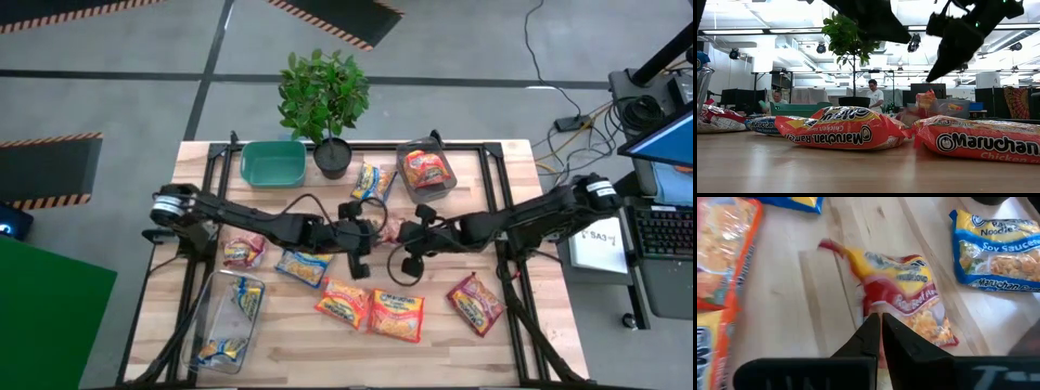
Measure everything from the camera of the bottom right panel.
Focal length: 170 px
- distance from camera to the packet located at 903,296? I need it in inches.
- Approx. 6.5 in.
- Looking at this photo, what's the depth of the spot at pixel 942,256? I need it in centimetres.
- Approx. 24.4 cm.
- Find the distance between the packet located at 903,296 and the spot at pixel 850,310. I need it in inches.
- Approx. 2.6 in.
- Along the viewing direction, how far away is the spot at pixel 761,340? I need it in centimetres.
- Approx. 18.1 cm.
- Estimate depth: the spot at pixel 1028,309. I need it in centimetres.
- Approx. 23.0 cm.
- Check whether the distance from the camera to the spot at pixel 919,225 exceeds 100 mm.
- Yes.
